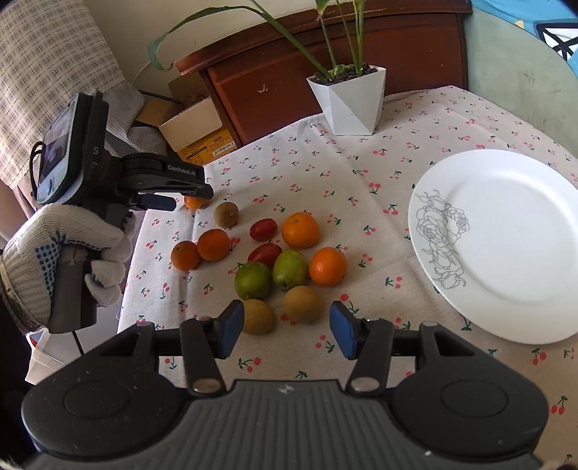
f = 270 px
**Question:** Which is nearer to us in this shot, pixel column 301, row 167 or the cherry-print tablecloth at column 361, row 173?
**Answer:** cherry-print tablecloth at column 361, row 173

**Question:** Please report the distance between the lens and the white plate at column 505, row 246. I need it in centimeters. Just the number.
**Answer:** 16.1

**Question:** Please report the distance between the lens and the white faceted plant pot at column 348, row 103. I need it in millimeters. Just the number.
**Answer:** 290

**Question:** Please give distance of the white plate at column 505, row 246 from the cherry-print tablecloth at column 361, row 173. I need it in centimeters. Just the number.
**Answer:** 16.6

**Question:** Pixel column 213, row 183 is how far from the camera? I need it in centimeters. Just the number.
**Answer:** 36.3

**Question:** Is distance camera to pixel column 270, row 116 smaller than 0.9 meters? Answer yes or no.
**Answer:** Yes

